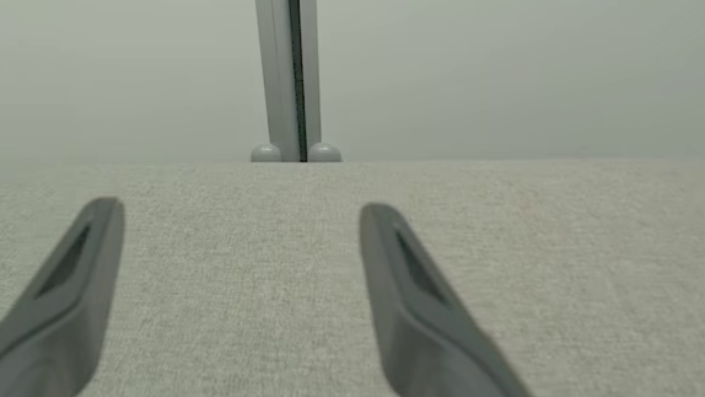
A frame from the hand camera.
**Need to know the nearer one: the point at (425,204) or the point at (392,30).
a) the point at (425,204)
b) the point at (392,30)**
a

**What's the as-the-crow-flies distance from the point at (532,138) to the point at (232,89)?
a) 34.2 centimeters
b) 15.8 centimeters**
a

**What distance is the point at (232,89) from the camera at?
a) 34.6 centimeters
b) 69.0 centimeters**
b

**Guess how far the point at (163,64) is from the lens.
a) 32.4 centimeters
b) 67.6 centimeters**
b

**Work out how far the point at (55,43) is from the camera's viewpoint.
a) 66.6 centimeters
b) 135.3 centimeters**
a

**Please report the distance between the lens and the point at (485,21).
a) 112.0 centimeters
b) 64.3 centimeters**
b

**Camera distance of the point at (532,138)?
a) 16.6 centimeters
b) 8.0 centimeters
c) 34.2 centimeters
d) 70.7 centimeters**
d

